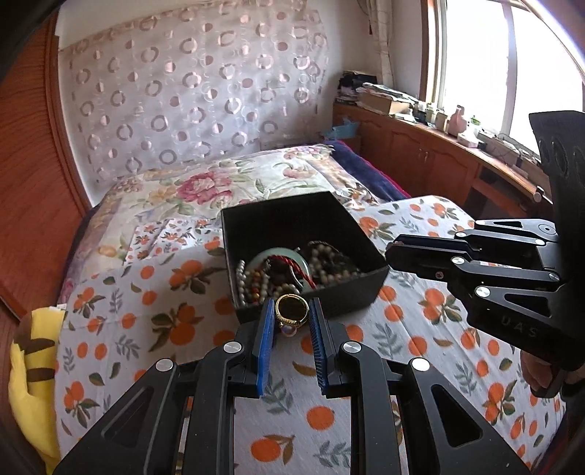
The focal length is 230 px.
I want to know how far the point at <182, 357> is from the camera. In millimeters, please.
About 168 millimeters.
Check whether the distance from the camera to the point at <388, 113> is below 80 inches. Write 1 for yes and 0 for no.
1
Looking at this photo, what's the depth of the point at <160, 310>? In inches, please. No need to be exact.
Roughly 8 inches from the viewpoint.
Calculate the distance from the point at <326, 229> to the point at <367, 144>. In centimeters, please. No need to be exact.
approx 174 centimeters
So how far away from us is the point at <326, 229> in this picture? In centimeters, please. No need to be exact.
Roughly 27 centimeters from the viewpoint.
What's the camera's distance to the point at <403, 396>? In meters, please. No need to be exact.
Roughly 0.06 meters from the viewpoint.
